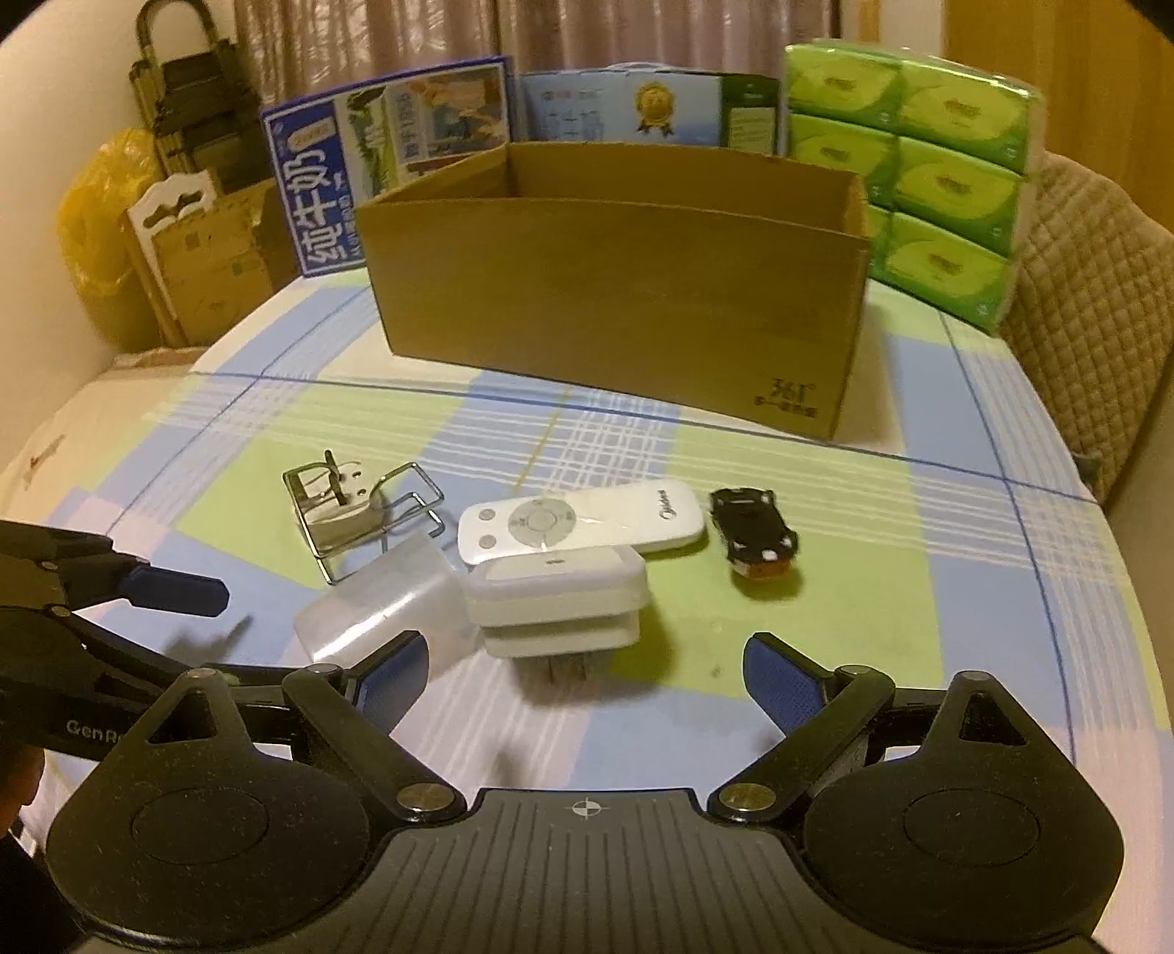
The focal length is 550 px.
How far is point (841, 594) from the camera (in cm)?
22.9
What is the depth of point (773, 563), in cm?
21.5
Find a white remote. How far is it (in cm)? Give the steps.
Position in the image: (650, 514)
Edges: (457, 538), (702, 510)
Size in the image = √((702 - 457)² + (538 - 510)²) = 247 px
True size ≈ 11.5 cm
Depth = focal length · true size / size in the image = 550 · 11.5 / 247 = 25.6 cm
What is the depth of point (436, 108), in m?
0.432
